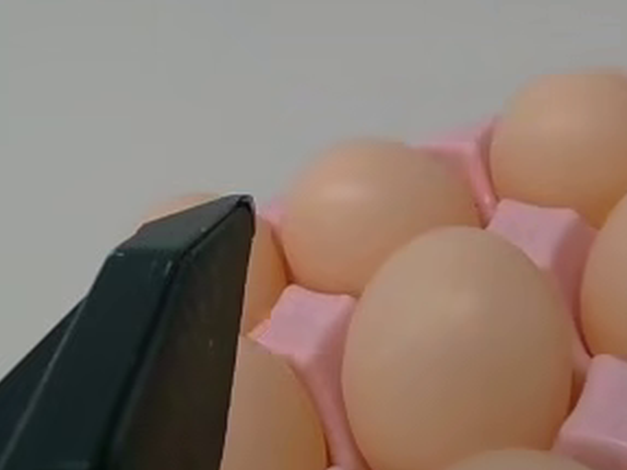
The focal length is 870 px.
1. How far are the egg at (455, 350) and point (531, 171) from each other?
roughly 52 mm
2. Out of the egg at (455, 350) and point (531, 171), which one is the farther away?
The farther one is point (531, 171).
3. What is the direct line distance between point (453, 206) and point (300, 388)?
It comes to 47 mm.
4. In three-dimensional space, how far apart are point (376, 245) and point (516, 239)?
About 27 mm apart.
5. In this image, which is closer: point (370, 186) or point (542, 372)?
That's point (542, 372).
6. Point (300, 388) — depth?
I'd say 149 mm.
